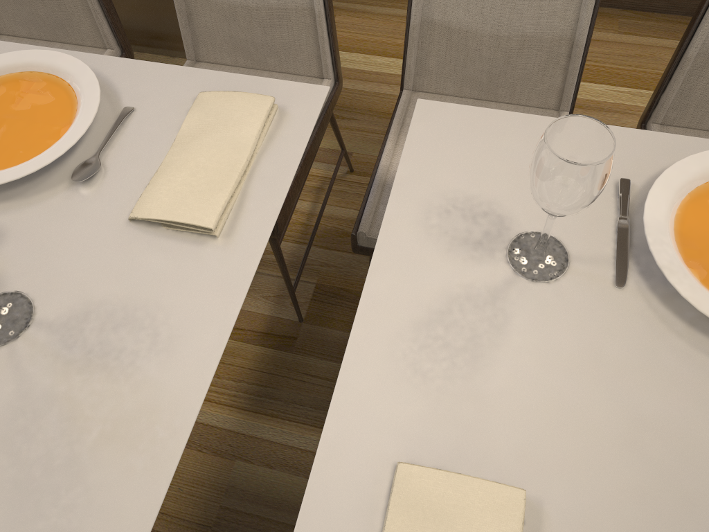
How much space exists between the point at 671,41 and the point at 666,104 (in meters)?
1.09

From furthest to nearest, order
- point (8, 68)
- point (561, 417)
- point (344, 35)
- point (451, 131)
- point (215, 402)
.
point (344, 35)
point (215, 402)
point (8, 68)
point (451, 131)
point (561, 417)

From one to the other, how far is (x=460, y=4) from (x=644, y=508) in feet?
3.26

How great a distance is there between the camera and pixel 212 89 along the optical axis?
1062 mm

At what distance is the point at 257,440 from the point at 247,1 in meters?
1.02

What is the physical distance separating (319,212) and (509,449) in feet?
3.51

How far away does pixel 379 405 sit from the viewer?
2.40ft

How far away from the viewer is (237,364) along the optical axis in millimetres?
1589

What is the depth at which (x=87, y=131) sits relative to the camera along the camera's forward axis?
1019 mm

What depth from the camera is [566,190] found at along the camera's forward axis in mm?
656

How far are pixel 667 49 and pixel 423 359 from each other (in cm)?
194

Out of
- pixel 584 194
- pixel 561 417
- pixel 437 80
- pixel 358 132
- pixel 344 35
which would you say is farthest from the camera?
pixel 344 35

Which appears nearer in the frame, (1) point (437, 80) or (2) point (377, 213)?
(2) point (377, 213)

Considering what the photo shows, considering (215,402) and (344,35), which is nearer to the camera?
(215,402)

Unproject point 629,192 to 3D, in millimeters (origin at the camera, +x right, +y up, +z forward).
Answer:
(395, 68, 880)

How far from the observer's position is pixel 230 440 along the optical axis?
1.48 meters

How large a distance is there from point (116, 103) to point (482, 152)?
2.05 feet

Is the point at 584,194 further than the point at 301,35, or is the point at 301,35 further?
the point at 301,35

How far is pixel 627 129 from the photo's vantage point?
958 millimetres

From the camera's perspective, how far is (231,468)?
1.44 metres

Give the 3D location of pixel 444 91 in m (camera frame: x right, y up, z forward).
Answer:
(0.21, 0.35, 1.45)

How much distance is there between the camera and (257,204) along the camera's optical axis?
0.91 metres

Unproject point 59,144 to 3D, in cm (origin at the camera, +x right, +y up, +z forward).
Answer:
(-46, 15, 96)
